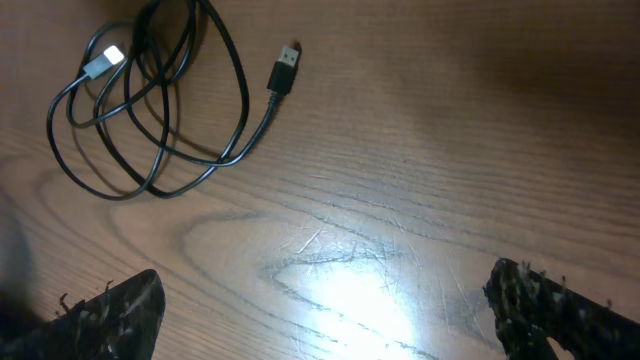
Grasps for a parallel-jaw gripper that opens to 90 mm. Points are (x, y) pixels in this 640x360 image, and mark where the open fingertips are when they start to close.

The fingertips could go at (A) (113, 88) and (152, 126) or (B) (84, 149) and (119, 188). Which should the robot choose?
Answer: A

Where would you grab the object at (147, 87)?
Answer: [[111, 106], [117, 134]]

